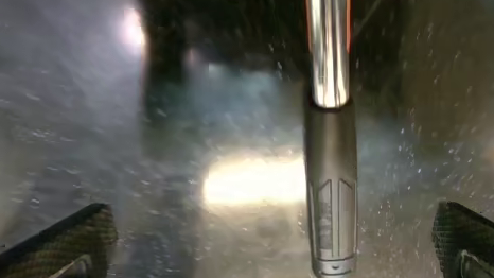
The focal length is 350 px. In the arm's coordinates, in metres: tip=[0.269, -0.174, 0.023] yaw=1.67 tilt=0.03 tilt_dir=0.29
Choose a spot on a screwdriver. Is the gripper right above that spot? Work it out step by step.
Screwdriver: pixel (329, 186)
Going straight down, the gripper lands at: (276, 164)
Offset right in the image: about 0.016 m
Offset up in the image: about 0.001 m
Image right, in the arm's axes = (cos(yaw), sin(yaw)) = (cos(1.67), sin(1.67)) = (-0.099, 0.995)
Image up, in the arm's axes = (-sin(yaw), cos(yaw)) = (-0.995, -0.099)
Move = offset right * image right + offset up * image up = 0.016 * (-0.099, 0.995) + 0.001 * (-0.995, -0.099) = (-0.003, 0.016) m
Target = tip + move = (0.269, -0.174) + (-0.003, 0.016) = (0.266, -0.158) m
Length of the move = sqrt((-0.003)^2 + 0.016^2) = 0.016 m
Lined up (within 0.02 m)? 0.016 < 0.02, so yes
